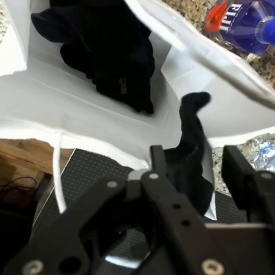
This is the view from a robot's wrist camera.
Which would the camera see as farther away: point x=207, y=136 or point x=15, y=187? point x=15, y=187
Which would the camera see as farther away: point x=250, y=232 or point x=56, y=43? point x=56, y=43
Along the viewing direction, how far away is point x=94, y=234 in centimetres? 9.7
Tell me how far it is between point x=250, y=232 and point x=56, y=43. [centimetres] 42.7
